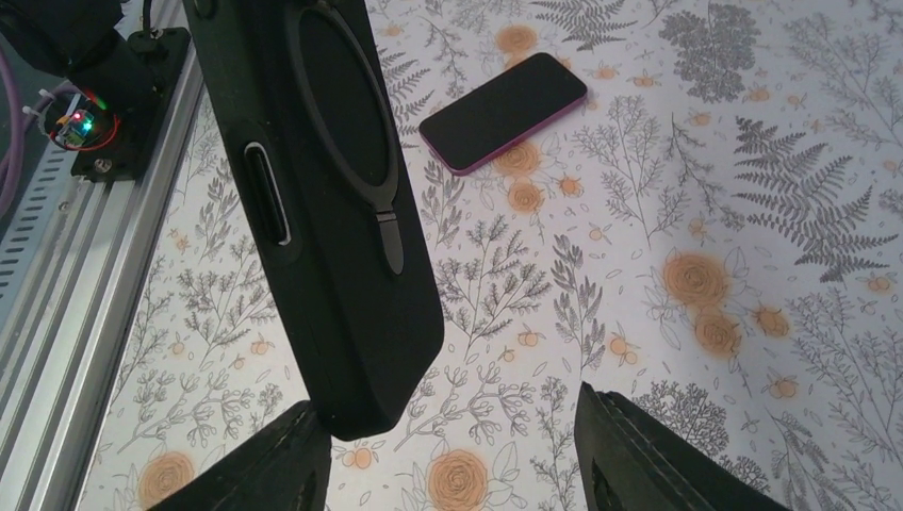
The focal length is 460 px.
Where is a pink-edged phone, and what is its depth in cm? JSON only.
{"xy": [537, 91], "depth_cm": 41.5}
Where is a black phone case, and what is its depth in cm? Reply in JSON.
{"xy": [286, 50], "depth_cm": 8.8}
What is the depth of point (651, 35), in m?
0.441
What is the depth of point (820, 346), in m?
0.305
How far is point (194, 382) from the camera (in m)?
0.344
